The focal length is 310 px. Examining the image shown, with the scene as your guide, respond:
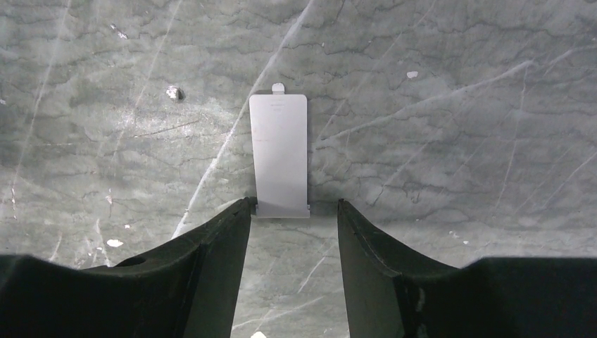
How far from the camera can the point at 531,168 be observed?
142 mm

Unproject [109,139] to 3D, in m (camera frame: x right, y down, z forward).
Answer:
(-0.088, -0.013, 0.138)

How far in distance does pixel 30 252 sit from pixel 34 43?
0.118m

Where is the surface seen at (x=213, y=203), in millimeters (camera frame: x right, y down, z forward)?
(-45, 18, 153)

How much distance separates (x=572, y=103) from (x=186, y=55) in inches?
6.34

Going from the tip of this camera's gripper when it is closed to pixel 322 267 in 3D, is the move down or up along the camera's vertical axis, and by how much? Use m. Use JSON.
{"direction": "down", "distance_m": 0.037}

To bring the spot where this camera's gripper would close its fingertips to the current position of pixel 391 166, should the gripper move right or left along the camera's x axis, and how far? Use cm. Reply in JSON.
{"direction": "right", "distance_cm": 4.6}

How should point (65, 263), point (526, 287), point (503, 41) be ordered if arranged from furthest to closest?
point (65, 263) → point (503, 41) → point (526, 287)

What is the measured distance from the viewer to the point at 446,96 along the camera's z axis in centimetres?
12.7

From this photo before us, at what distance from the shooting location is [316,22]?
0.115 m

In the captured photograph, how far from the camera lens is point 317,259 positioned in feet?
0.551

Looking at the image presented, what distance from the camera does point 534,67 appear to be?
12.1 centimetres

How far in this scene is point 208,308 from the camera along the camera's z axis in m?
0.085

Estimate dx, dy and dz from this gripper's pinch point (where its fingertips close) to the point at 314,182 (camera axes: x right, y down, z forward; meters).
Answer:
(0.011, -0.012, -0.003)

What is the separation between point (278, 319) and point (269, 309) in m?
0.011

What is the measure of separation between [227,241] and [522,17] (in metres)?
0.136

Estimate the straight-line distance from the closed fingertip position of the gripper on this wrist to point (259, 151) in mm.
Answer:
32

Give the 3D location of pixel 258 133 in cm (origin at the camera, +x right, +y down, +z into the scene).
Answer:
(-2.0, -1.5, 13.5)

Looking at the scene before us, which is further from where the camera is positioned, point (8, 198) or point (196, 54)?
point (8, 198)

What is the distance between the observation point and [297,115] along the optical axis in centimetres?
13.1

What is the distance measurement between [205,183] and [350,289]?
0.084 meters

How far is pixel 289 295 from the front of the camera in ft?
0.594

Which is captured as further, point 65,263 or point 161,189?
point 65,263

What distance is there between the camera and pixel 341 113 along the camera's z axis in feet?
0.429

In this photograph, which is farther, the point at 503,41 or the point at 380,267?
the point at 503,41

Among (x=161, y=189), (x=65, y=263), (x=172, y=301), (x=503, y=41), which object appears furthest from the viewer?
(x=65, y=263)

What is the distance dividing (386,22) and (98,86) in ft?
0.393
